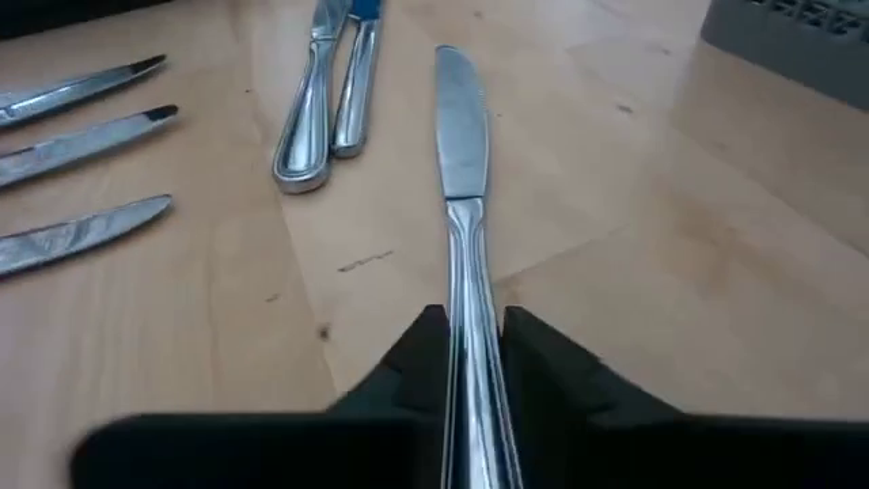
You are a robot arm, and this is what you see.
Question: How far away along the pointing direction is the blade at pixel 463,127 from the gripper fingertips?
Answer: Something like 8.2 centimeters.

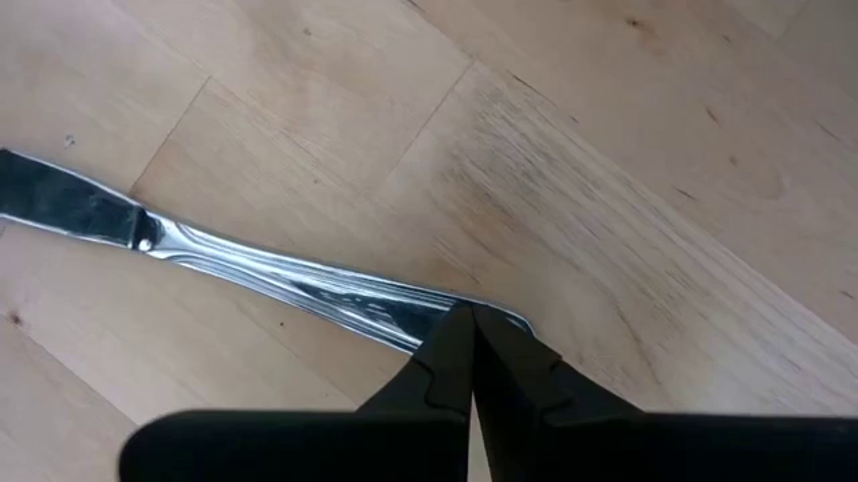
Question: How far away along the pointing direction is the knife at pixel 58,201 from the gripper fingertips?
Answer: Something like 1.8 centimeters.

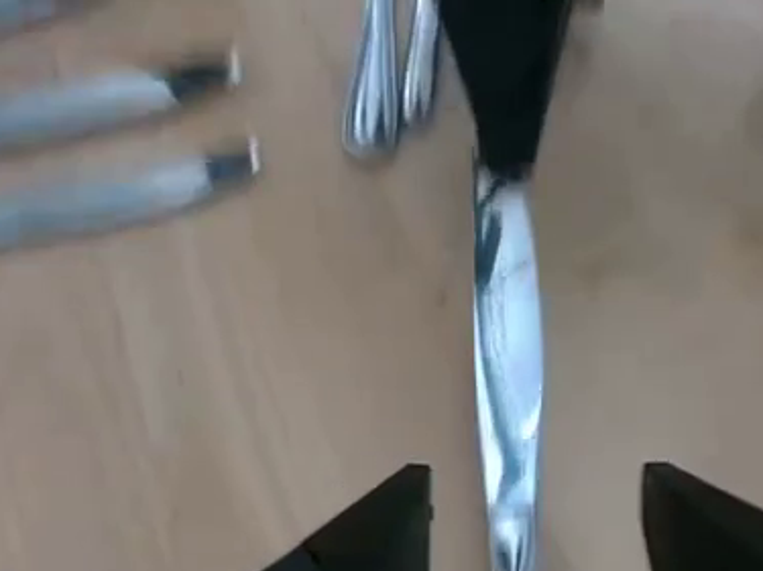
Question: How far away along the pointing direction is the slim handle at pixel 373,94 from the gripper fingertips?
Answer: Something like 16.8 centimeters.

